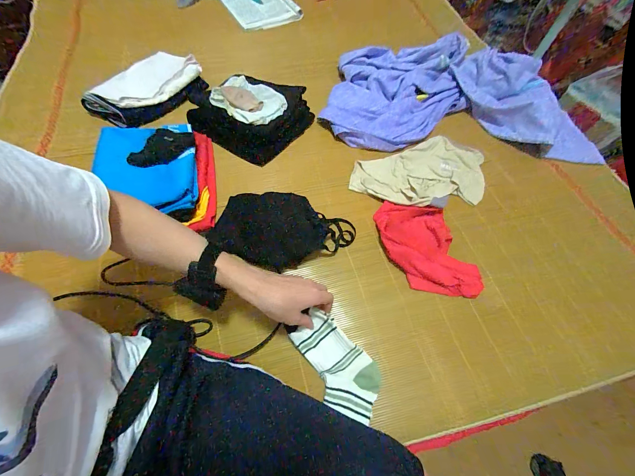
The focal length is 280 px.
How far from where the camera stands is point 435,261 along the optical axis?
53.3 centimetres

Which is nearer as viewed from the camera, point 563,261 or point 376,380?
point 376,380

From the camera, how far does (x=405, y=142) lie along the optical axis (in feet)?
2.317

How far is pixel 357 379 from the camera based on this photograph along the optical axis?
440 millimetres

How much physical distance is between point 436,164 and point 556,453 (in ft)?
1.850

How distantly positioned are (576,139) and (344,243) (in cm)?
70.6

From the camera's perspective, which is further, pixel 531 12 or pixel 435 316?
pixel 531 12

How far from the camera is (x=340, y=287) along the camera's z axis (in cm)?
52.2

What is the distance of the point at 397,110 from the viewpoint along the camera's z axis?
72.2 cm

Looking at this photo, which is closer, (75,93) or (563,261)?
(563,261)

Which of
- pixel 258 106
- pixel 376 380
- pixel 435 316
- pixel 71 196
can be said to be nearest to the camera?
pixel 71 196

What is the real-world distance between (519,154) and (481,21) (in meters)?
1.320

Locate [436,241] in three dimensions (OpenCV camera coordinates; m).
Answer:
(0.234, 0.008, 0.551)

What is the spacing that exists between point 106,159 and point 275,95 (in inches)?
15.27

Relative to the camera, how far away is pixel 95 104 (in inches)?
26.88

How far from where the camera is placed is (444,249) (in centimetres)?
54.6

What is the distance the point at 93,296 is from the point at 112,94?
1.707ft

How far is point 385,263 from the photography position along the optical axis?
1.780 ft

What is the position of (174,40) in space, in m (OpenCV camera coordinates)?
(-0.522, -0.718, 1.024)

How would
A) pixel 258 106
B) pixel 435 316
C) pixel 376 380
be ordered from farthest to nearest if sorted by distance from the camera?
1. pixel 258 106
2. pixel 435 316
3. pixel 376 380

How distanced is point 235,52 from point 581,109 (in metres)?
1.409

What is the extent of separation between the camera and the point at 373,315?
1.654 ft

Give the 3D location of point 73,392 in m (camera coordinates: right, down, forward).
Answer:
(-0.237, 0.151, 0.268)
